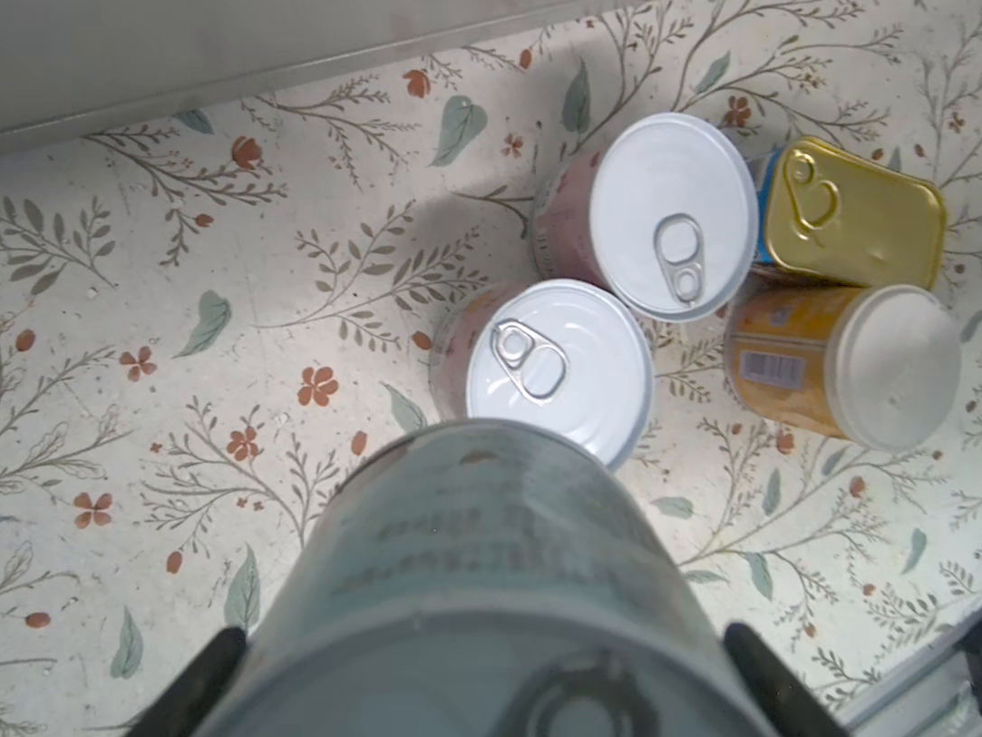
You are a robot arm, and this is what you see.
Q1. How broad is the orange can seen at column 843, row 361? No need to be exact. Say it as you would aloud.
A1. six centimetres

